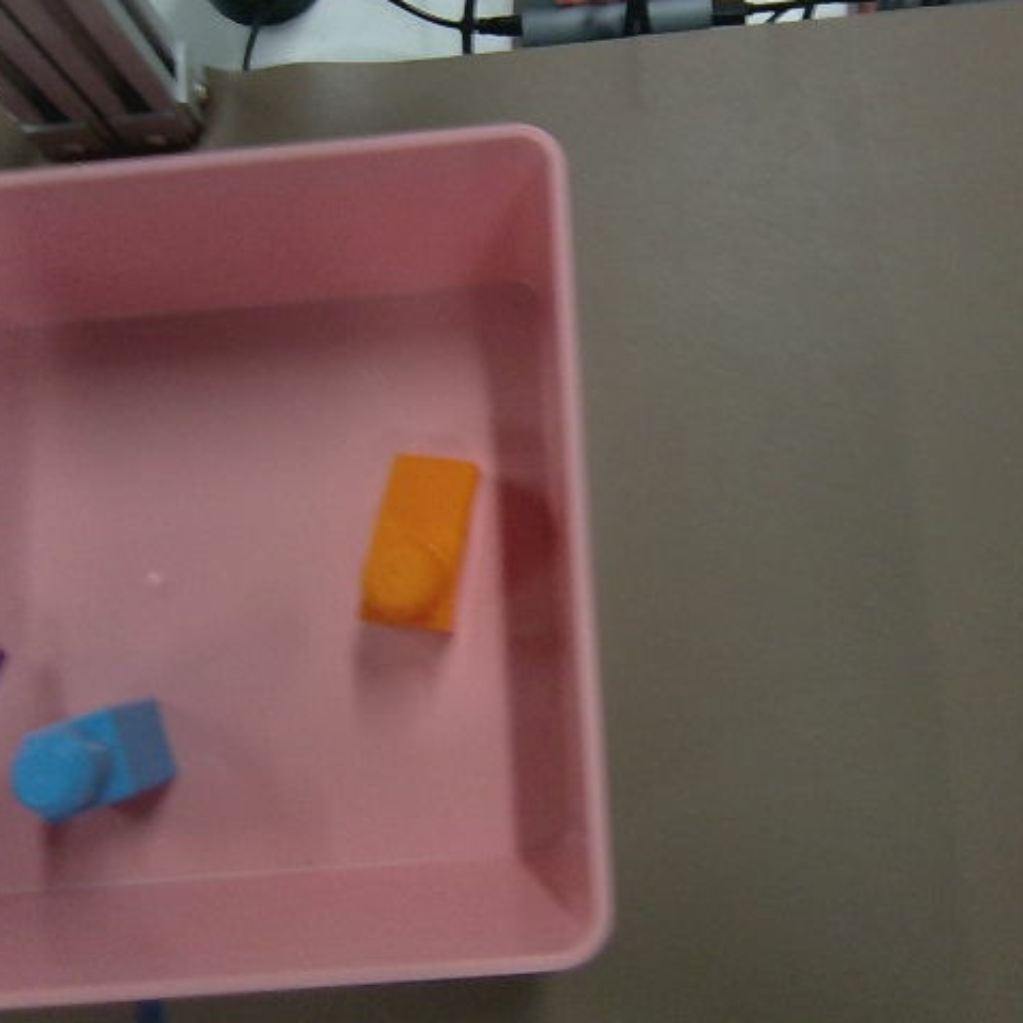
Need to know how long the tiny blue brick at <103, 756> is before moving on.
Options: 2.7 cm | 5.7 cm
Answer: 5.7 cm
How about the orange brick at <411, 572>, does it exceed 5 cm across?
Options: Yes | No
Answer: No
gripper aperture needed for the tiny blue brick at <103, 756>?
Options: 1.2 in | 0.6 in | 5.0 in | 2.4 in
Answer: 1.2 in
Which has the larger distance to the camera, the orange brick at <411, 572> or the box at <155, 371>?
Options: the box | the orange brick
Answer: the box
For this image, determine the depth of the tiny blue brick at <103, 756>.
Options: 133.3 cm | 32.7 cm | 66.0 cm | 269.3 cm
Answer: 32.7 cm
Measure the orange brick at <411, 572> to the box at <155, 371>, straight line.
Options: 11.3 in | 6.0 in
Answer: 6.0 in
